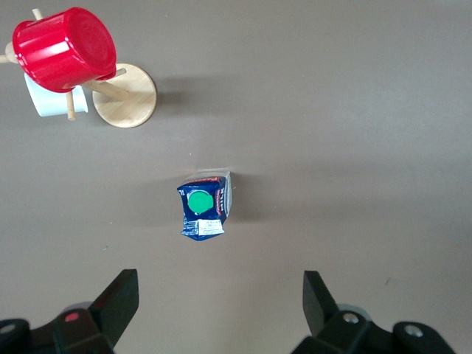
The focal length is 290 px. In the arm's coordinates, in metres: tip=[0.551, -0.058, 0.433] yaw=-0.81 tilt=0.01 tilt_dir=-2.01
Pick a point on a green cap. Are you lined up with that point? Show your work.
Green cap: at (200, 200)
Spot straight below the gripper: (233, 189)
Gap right in the picture ≈ -0.042 m
Gap up in the picture ≈ 0.011 m, after correcting for the viewing angle (in raw pixels, the point is below the landing spot)
Picture right, in the arm's axes = (cos(yaw), sin(yaw)) = (cos(-0.81), sin(-0.81)) = (0.689, -0.724)
Picture up, in the arm's axes = (-sin(yaw), cos(yaw)) = (0.724, 0.689)
Move = gap right · picture right + gap up · picture up = -0.042 · (0.689, -0.724) + 0.011 · (0.724, 0.689) = (-0.021, 0.038) m
Goal = tip + move = (0.551, -0.058) + (-0.021, 0.038) = (0.530, -0.020) m
Distance to move = √((-0.021)² + 0.038²) = 0.043 m
Lined up (within 0.02 m)? 0.043 ≥ 0.02, so no
